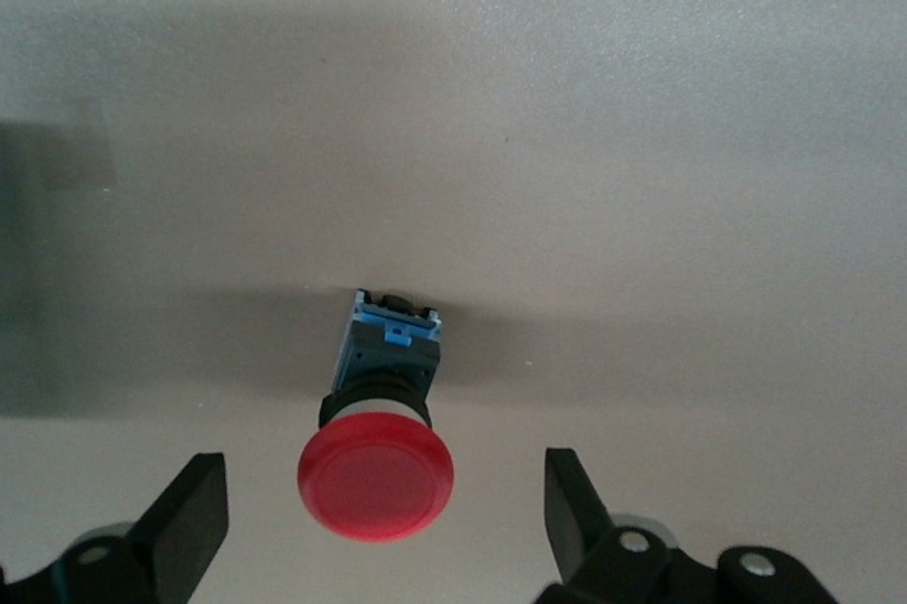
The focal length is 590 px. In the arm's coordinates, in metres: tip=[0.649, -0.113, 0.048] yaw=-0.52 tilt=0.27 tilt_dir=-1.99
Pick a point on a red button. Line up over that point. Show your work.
Red button: pixel (376, 481)
Going straight down, the gripper lands at: (387, 468)
Error right in the image ≈ -0.002 m
Error up in the image ≈ 0.014 m (measured parallel to the ground, though from here the point appears below the landing spot)
Image right, in the arm's axes = (cos(yaw), sin(yaw)) = (cos(-0.52), sin(-0.52)) = (0.868, -0.497)
Image up, in the arm's axes = (-sin(yaw), cos(yaw)) = (0.497, 0.868)
Move = error right × image right + error up × image up = -0.002 × (0.868, -0.497) + 0.014 × (0.497, 0.868) = (0.005, 0.013) m
Goal = tip + move = (0.649, -0.113) + (0.005, 0.013) = (0.654, -0.100) m
Length of the move = √(0.005² + 0.013²) = 0.014 m
Lined up before moving (within 0.02 m)? 0.014 < 0.02, so yes
